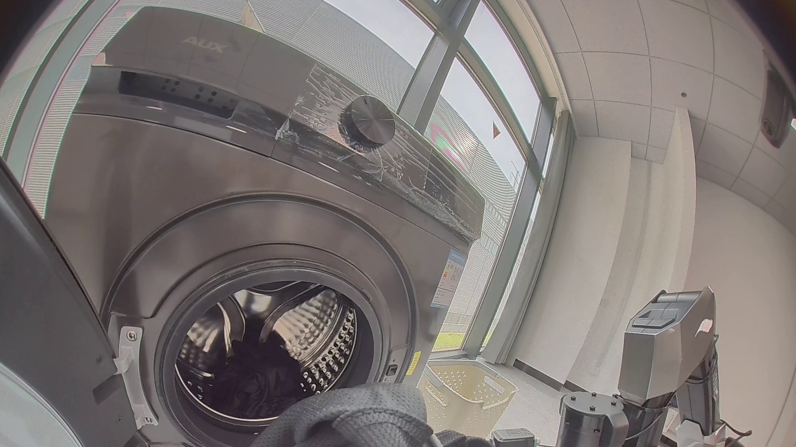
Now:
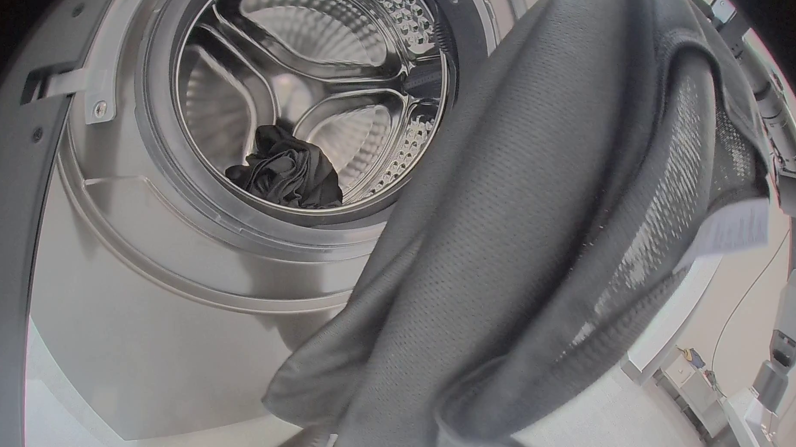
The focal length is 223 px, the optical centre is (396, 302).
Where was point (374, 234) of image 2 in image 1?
hidden
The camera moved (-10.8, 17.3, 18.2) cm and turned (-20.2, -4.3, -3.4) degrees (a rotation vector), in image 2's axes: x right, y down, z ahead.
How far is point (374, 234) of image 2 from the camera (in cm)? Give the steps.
Same point in image 1: hidden, so can't triangulate
Depth ≈ 23.0 cm
